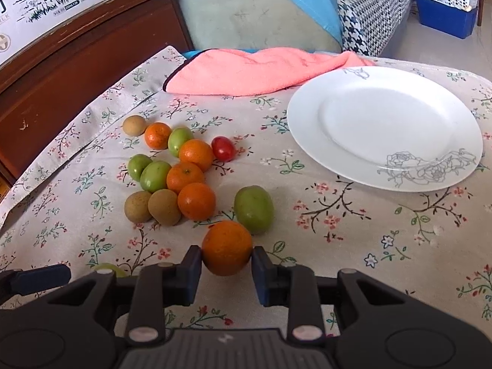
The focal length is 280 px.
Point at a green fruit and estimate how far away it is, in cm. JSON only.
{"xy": [253, 209], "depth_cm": 18.8}
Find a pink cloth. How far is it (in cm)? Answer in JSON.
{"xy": [259, 70], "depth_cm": 33.6}
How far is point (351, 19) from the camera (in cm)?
40.9
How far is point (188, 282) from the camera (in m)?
0.094
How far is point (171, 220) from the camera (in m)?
0.219
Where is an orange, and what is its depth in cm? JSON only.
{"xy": [226, 247], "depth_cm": 13.5}
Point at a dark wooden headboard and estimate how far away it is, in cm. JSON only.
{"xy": [78, 47], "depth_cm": 36.2}
